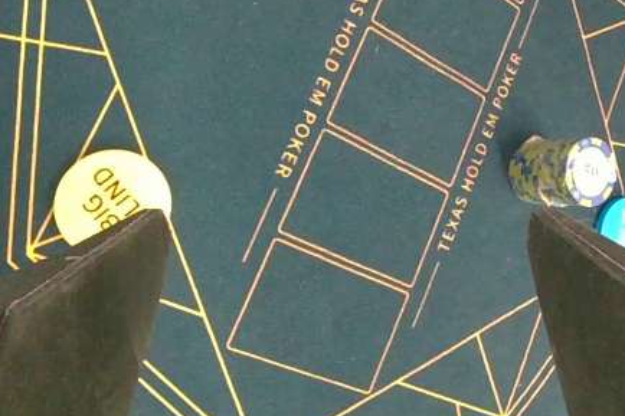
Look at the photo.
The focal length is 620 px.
After spinning the image a full circle, would the yellow disc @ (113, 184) lie left or right of centre?
Answer:
Left.
If the gripper must move toward the yellow disc, should it shift right or left in the camera image?
Answer:
Left.
